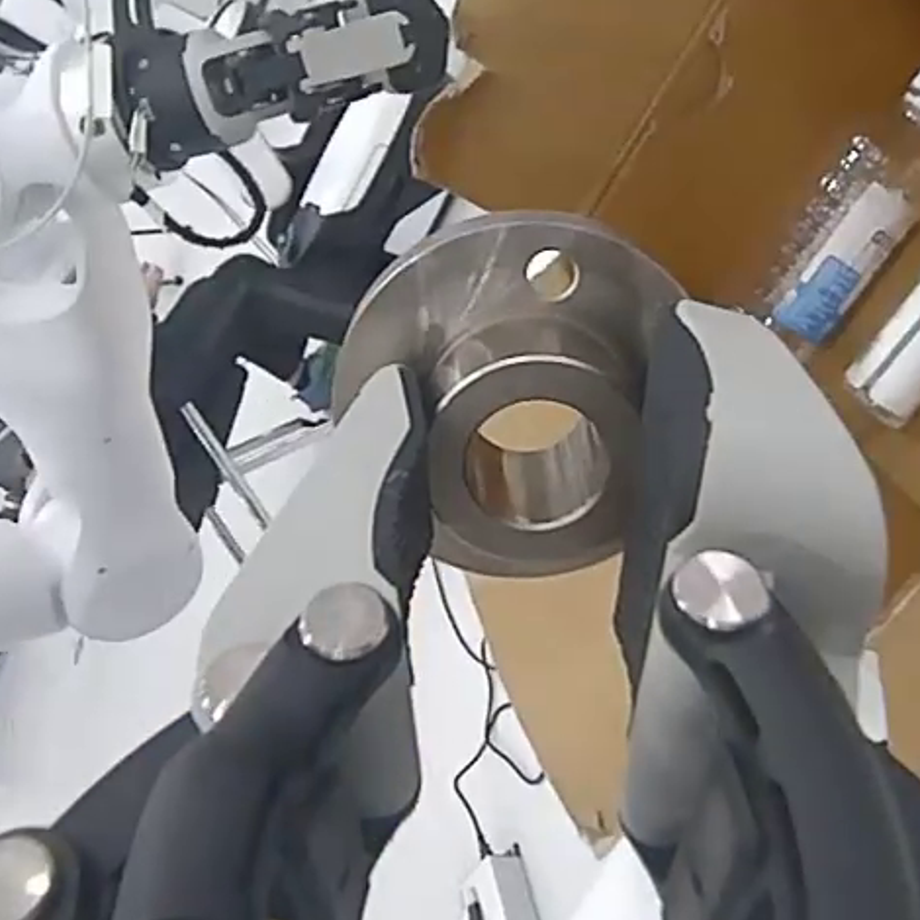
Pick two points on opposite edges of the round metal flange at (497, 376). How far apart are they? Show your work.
Physical size ≈ 5.0 cm
Endpoints: (452, 564), (536, 214)
Size in pixels = √((536 − 452)² + (564 − 214)²) = 360 px
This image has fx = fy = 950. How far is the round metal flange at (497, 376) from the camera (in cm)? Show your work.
Distance from the camera = focal length × physical size ÷ size in pixels = 950 × 5.0 ÷ 360 = 13.2 cm
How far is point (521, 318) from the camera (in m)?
0.13
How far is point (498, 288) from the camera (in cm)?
12.8
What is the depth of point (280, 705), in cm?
8.0
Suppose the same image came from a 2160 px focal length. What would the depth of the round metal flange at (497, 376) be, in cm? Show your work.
Distance from the camera = focal length × physical size ÷ size in pixels = 2160 × 5.0 ÷ 360 = 30.0 cm
